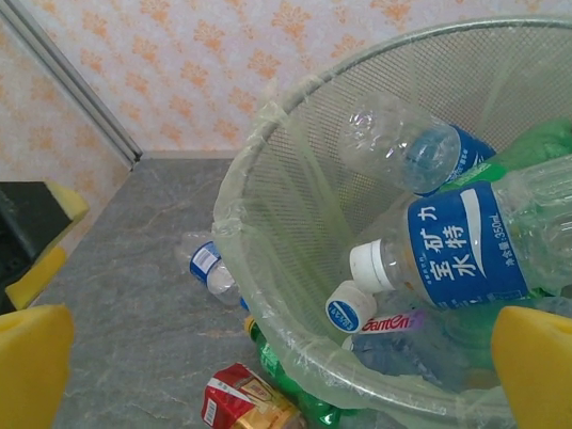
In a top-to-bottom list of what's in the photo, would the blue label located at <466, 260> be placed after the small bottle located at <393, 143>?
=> yes
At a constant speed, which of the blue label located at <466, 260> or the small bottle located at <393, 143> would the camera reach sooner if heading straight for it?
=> the blue label
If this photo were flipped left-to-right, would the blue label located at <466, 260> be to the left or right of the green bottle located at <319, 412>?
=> left
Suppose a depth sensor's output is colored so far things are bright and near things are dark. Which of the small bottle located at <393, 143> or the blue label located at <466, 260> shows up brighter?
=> the small bottle
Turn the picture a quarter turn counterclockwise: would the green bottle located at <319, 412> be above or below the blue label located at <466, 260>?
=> below
